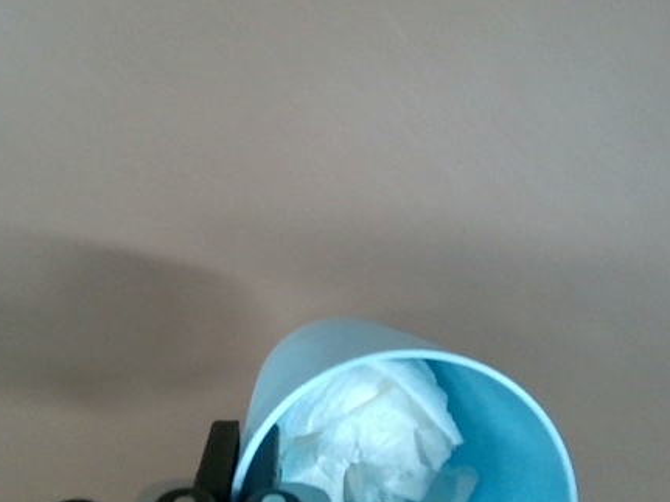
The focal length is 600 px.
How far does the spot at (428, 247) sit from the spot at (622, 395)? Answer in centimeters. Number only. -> 14.8
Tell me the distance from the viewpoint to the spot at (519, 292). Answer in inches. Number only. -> 12.5
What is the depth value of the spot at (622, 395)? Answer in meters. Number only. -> 0.347
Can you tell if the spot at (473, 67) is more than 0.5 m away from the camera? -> no
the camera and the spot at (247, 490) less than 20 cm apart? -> yes
